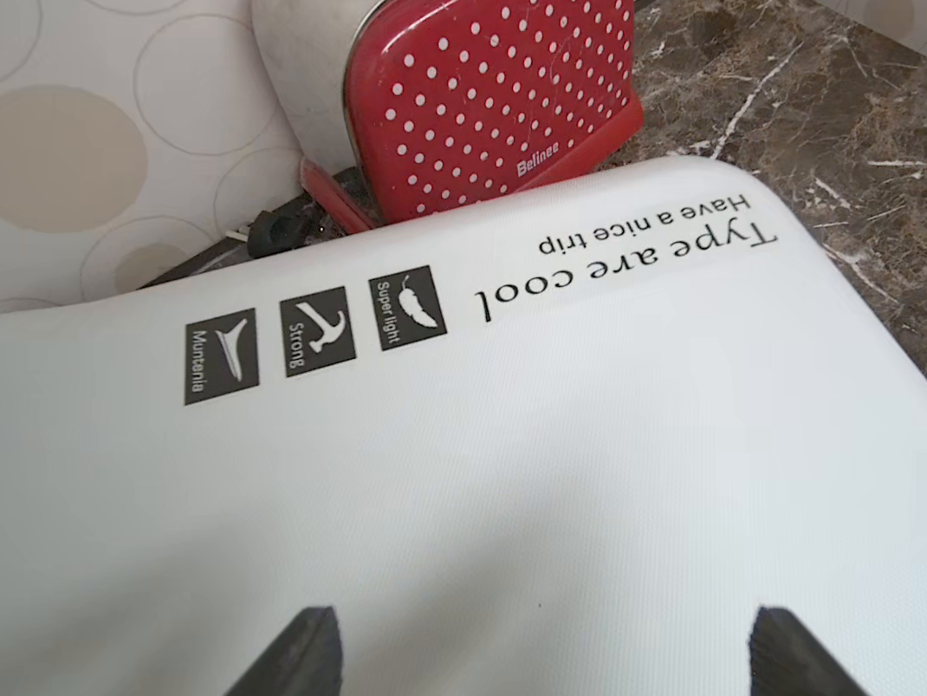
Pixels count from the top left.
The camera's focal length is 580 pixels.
The distance between the lens and the red polka-dot toaster is 34.3 centimeters.
Measured left/right from the fingertips, the red polka-dot toaster sits 6.2 centimeters to the left.
To bring the jaws onto the red polka-dot toaster vertically in the wrist view, the gripper should travel 7.8 centimeters up.
